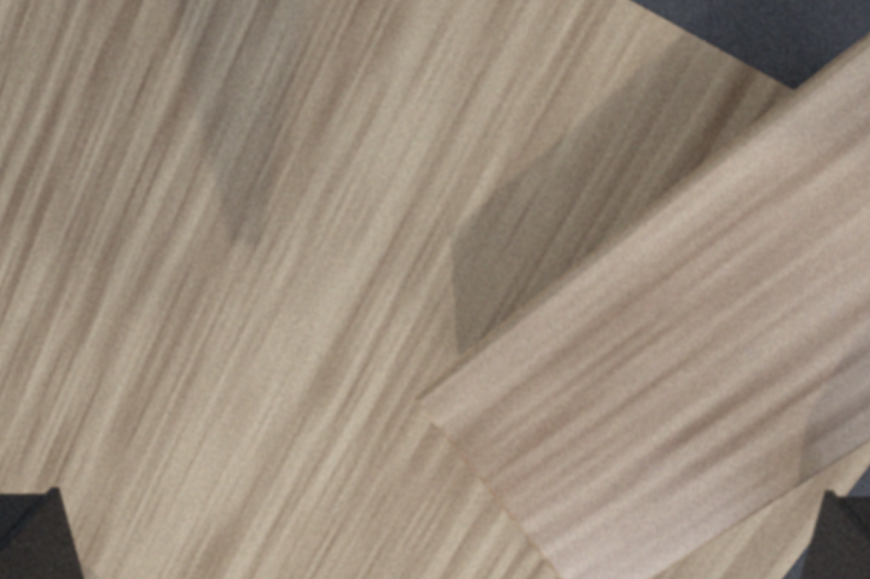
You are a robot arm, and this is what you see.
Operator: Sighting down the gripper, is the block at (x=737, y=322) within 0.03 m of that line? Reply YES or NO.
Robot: NO
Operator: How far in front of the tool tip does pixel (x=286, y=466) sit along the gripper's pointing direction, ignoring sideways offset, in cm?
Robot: Roughly 5.8 cm
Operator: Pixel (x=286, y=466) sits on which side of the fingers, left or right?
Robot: Left
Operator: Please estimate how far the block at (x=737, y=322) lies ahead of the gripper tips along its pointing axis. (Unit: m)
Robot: Roughly 0.016 m
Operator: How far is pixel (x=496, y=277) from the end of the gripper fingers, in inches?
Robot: Roughly 2.5 in
